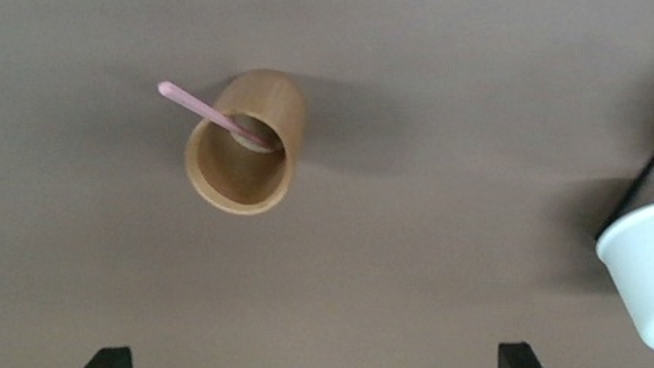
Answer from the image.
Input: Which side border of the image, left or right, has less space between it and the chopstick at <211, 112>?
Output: left
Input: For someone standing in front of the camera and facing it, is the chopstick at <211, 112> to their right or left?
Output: right
